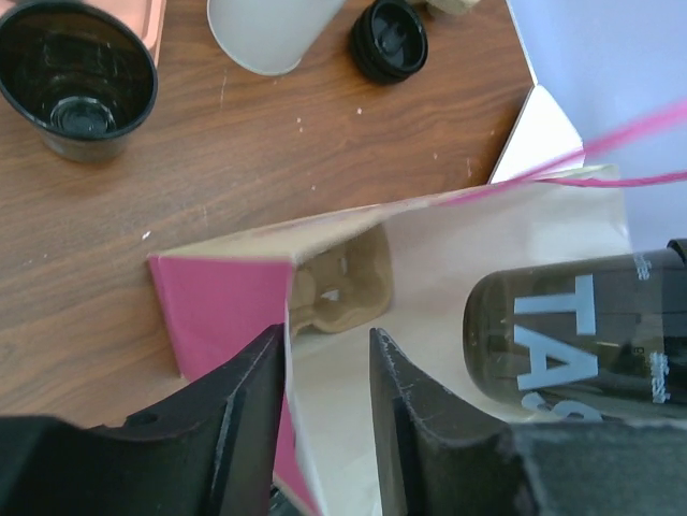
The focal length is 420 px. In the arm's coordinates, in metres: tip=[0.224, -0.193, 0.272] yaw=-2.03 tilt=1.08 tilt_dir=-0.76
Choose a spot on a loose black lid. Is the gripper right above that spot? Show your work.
Loose black lid: at (388, 41)
Spot straight below the gripper: (193, 327)
Offset right in the image ≈ 0.189 m
Offset up in the image ≈ 0.329 m
Image right, in the arm's axes = (cos(yaw), sin(yaw)) = (cos(-2.03), sin(-2.03)) = (-0.443, -0.896)
Image up, in the arm's axes = (-sin(yaw), cos(yaw)) = (0.896, -0.443)
Move = offset right × image right + offset up × image up = 0.189 × (-0.443, -0.896) + 0.329 × (0.896, -0.443) = (0.211, -0.315) m
New position = tip + move = (0.224, -0.193) + (0.211, -0.315) = (0.435, -0.508) m
Distance to move = √(0.211² + (-0.315)²) = 0.379 m
Lined up (within 0.02 m)? 0.379 ≥ 0.02, so no
